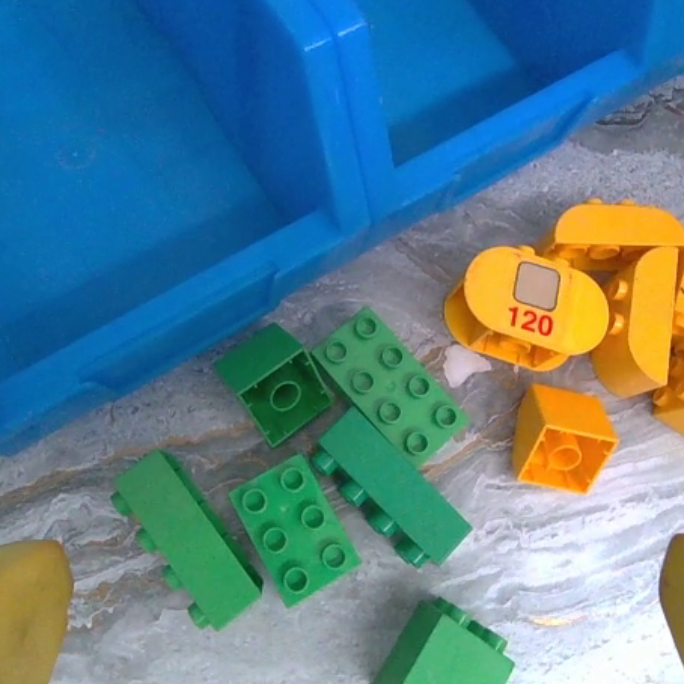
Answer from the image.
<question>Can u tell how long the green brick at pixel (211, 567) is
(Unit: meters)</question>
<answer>It comes to about 0.062 m.</answer>
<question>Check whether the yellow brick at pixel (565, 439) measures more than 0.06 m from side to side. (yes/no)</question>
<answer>no</answer>
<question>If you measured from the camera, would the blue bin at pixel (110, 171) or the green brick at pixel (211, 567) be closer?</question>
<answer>Going with the green brick.</answer>
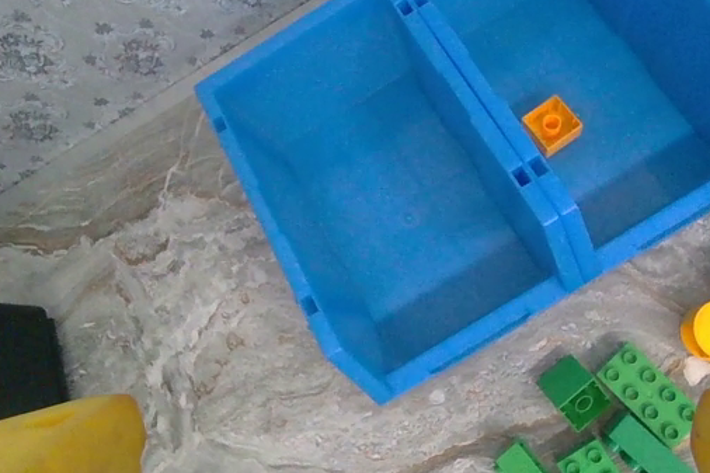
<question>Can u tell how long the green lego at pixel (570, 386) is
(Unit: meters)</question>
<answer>It comes to about 0.043 m.</answer>
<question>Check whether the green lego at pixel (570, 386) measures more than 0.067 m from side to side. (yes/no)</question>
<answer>no</answer>
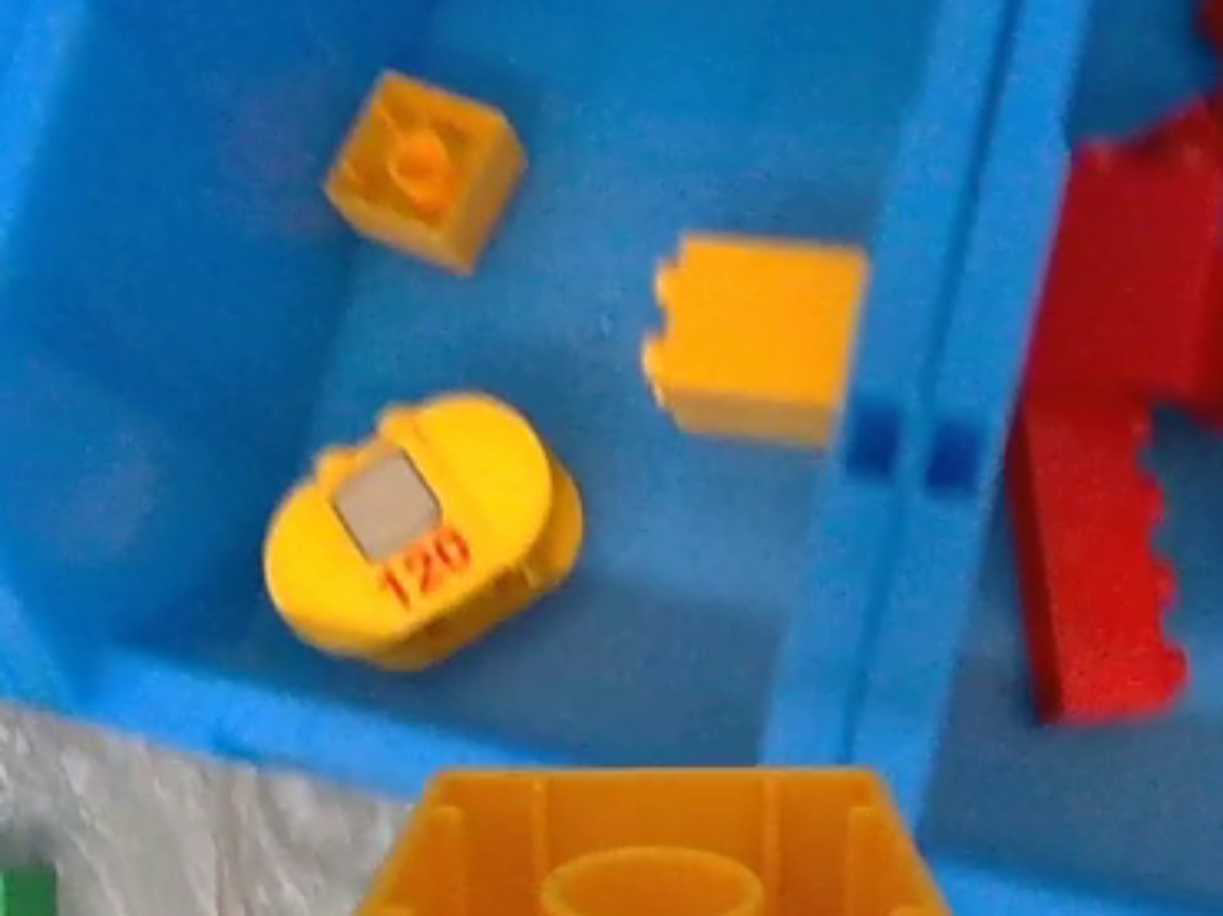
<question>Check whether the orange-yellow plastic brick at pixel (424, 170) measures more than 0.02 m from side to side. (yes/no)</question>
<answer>yes</answer>
